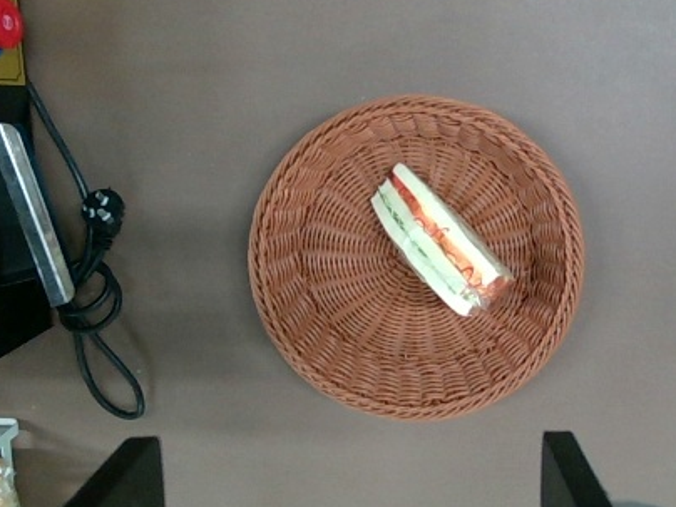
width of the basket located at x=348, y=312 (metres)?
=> 0.290 metres.
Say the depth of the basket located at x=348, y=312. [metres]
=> 0.623 metres.
